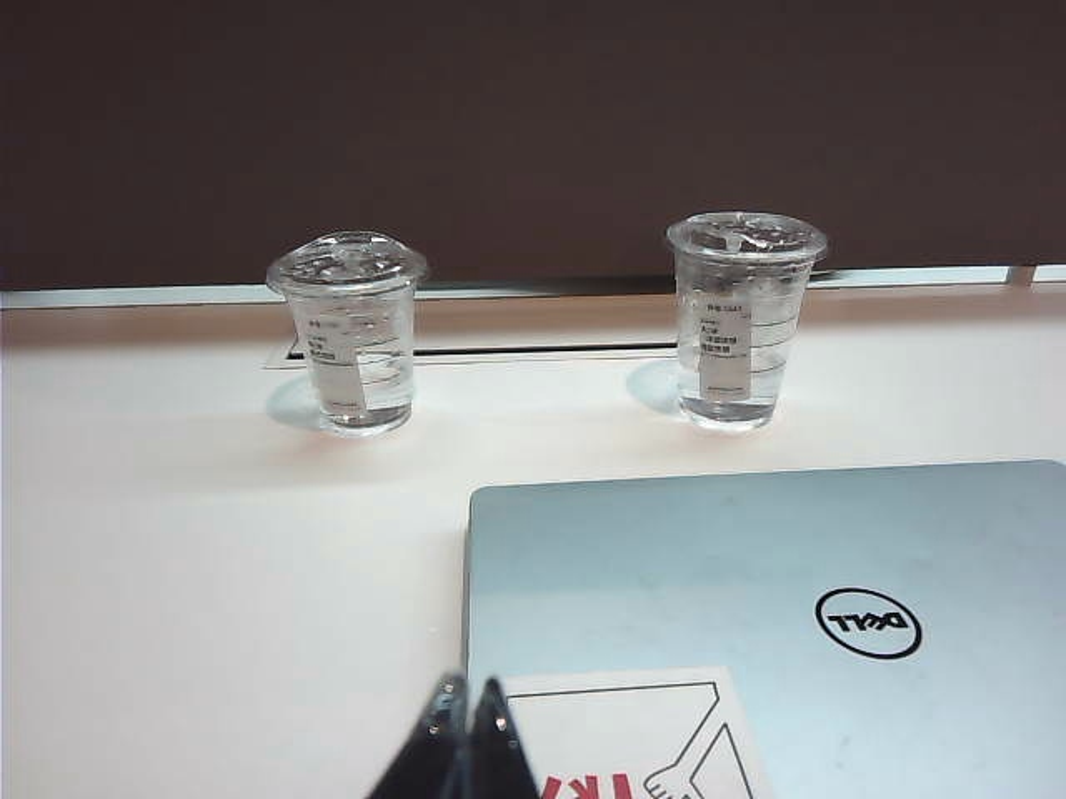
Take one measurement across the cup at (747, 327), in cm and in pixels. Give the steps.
Physical size ≈ 14.1 cm
Opposite edges: (747, 212), (747, 428)
Size in pixels = 428 - 212 = 216 px
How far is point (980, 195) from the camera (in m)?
0.71
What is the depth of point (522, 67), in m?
0.64
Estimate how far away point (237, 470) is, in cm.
46.3
